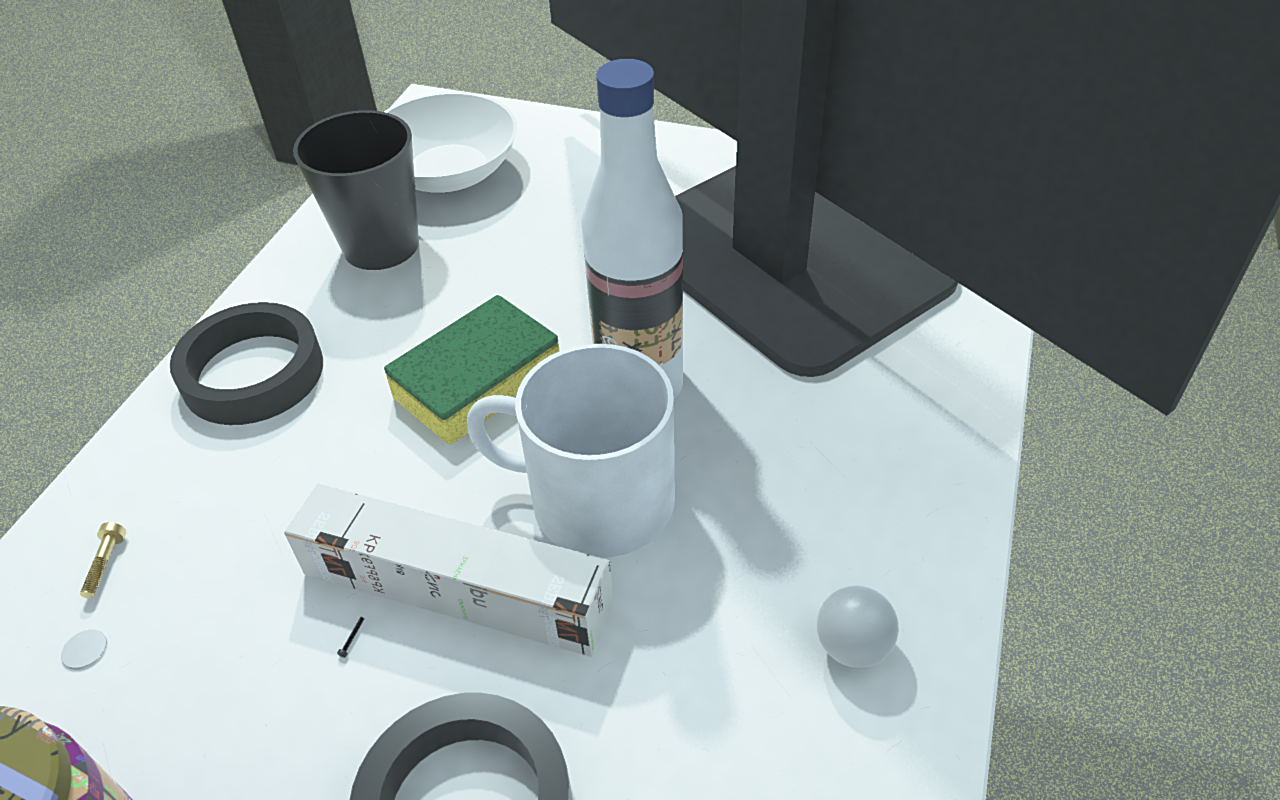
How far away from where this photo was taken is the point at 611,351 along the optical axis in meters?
0.601

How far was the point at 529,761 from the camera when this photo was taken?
51.8 cm

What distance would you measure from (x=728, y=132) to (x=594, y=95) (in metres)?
1.525

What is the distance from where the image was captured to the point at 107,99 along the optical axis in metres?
2.268

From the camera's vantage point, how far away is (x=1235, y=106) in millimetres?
455

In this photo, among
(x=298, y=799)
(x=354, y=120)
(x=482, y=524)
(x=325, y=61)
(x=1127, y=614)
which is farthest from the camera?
(x=325, y=61)

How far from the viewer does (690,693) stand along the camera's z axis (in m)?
0.547

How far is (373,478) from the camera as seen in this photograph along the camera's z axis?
655 millimetres

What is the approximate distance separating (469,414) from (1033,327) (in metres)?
0.339

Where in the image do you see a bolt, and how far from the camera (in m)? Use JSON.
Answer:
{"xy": [102, 556], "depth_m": 0.608}

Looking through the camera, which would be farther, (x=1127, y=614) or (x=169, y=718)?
(x=1127, y=614)

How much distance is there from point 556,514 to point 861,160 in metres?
0.301

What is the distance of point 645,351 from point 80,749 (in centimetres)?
36.9

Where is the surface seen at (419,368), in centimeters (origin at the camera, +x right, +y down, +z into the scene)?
(-14.6, -2.1, 67.9)

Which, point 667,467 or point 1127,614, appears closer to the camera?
point 667,467

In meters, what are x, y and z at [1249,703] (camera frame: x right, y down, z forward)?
(0.726, 0.362, 1.225)

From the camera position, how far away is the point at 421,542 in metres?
0.567

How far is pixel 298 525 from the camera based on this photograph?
57.8cm
